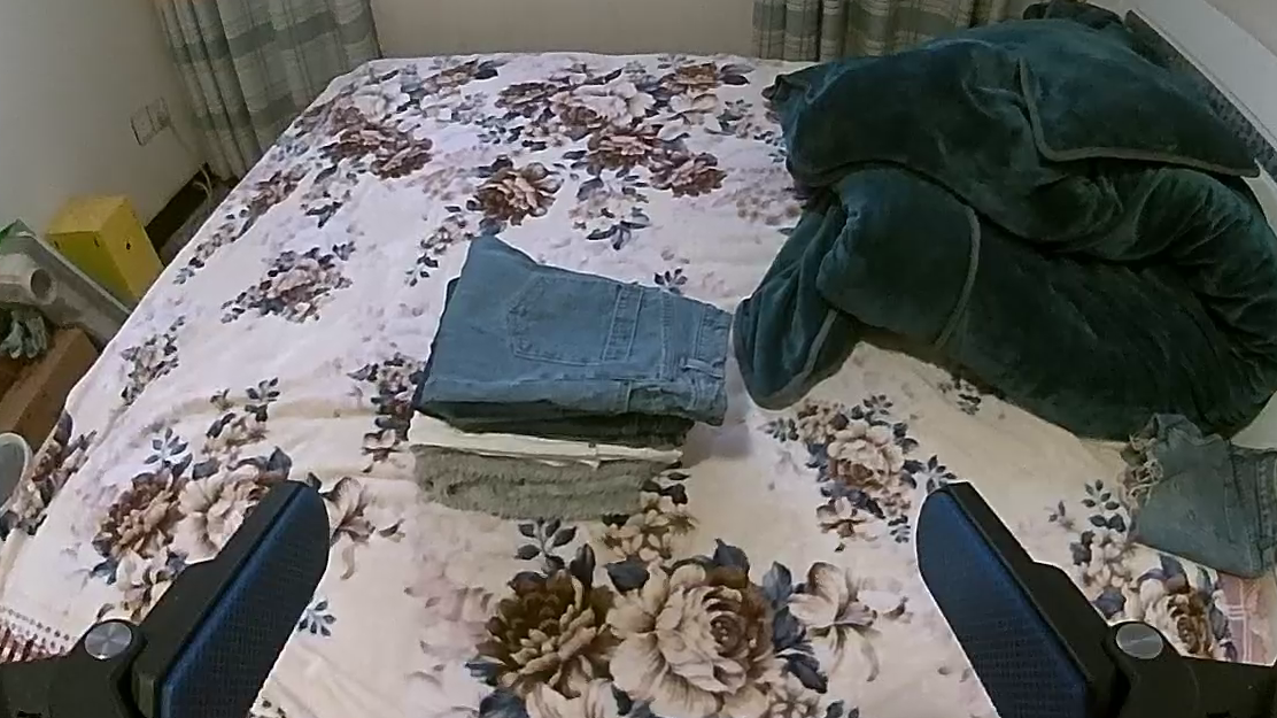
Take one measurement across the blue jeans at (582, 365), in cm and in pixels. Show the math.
Real size: about 35.5 cm
Edge pixels: (441, 321), (724, 410)
Size in the image = sqrt((724 - 441)^2 + (410 - 321)^2) = 297 px
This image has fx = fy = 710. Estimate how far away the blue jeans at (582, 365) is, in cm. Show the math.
Depth = focal length * real size / size in the image = 710 * 35.5 / 297 = 84.9 cm
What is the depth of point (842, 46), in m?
1.810
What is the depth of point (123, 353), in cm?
108.2
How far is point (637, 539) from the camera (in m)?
0.851
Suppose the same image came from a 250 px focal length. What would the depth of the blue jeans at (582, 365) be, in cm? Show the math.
Depth = focal length * real size / size in the image = 250 * 35.5 / 297 = 29.9 cm
